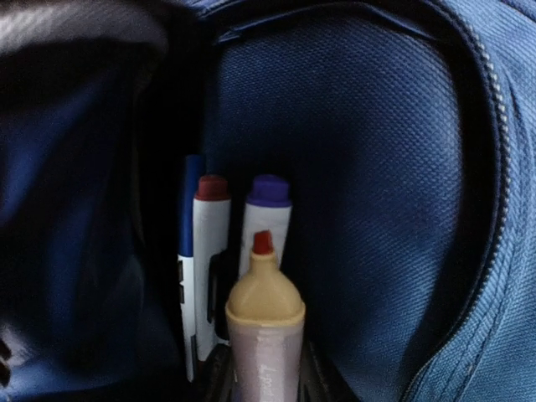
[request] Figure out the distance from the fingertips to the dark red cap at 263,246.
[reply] The distance from the fingertips to the dark red cap at 263,246 is 1.8 in.
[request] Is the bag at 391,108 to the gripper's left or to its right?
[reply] Relative to the gripper, the bag at 391,108 is on the right.
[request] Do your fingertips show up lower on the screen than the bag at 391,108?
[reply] Yes.
